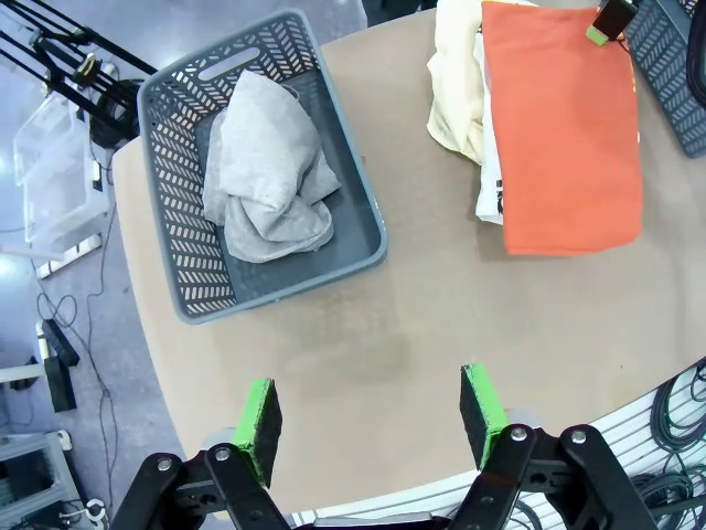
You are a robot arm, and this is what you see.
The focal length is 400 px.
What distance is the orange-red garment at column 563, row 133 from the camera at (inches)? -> 13.6 in
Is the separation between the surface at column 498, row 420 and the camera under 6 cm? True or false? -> false
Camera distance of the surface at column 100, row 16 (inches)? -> 69.5 in
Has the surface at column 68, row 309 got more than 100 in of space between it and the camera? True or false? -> false
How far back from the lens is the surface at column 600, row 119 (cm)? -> 33.7 cm
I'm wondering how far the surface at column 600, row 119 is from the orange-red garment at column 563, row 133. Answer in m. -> 0.050 m
